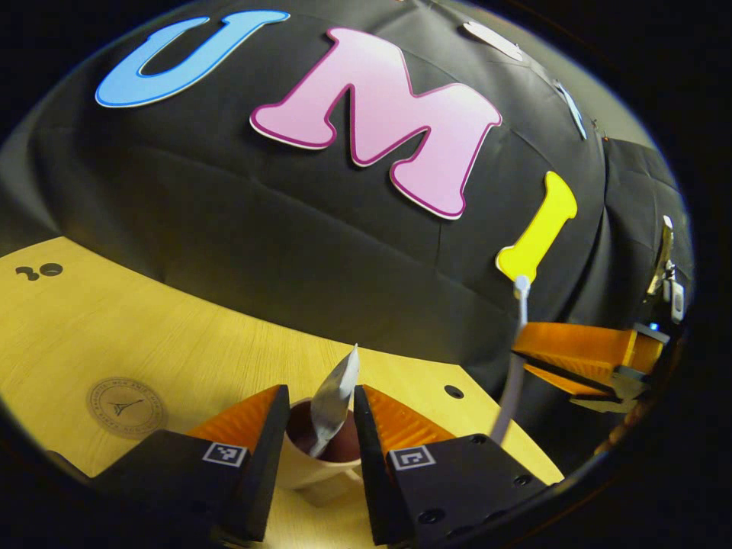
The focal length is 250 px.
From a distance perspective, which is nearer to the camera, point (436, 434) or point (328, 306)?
point (436, 434)

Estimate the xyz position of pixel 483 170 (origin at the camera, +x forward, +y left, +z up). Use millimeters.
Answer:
(354, -212, 202)

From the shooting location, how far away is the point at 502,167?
36.2 centimetres

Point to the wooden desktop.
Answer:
[91, 335]

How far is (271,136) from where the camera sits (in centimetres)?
25.2

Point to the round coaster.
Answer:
(126, 406)

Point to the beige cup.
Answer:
(306,474)

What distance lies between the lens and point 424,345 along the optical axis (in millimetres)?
527

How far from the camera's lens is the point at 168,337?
0.243 m

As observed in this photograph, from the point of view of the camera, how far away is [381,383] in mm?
402

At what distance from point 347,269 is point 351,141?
0.219 meters

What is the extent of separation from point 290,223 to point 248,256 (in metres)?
0.091

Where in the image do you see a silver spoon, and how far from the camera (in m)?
[334,395], 0.135 m

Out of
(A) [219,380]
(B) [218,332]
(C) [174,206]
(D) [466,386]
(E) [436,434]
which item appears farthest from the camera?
(D) [466,386]

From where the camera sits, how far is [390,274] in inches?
15.91

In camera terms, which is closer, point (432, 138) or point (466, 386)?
point (432, 138)

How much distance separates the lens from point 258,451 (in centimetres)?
6.1

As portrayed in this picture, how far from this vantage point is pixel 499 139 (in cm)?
33.7

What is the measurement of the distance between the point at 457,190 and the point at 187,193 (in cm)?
41.4

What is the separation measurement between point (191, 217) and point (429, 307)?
455 millimetres

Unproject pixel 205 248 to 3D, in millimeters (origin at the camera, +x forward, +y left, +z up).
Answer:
(317, 246, 49)

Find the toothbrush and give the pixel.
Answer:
[514, 366]
